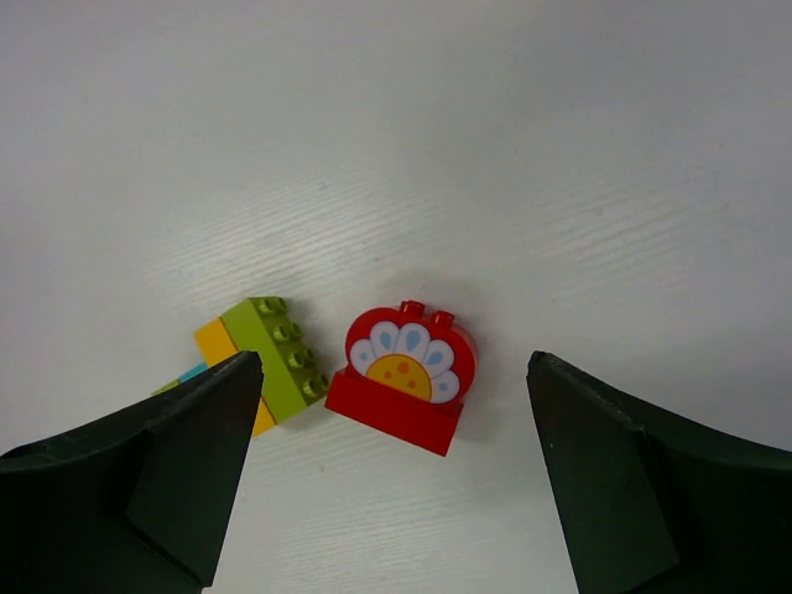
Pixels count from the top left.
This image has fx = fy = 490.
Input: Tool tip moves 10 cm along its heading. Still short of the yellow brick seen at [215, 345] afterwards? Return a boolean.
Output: False
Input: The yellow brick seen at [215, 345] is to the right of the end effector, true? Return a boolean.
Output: False
